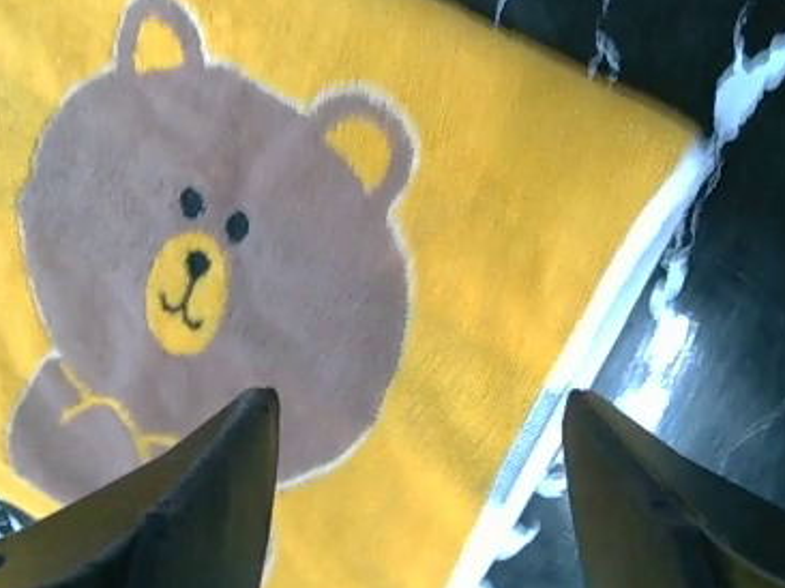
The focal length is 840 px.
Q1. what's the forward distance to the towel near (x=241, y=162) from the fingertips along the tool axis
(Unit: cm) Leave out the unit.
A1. 12.4

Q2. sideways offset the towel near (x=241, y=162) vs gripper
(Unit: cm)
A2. 5.7 to the left

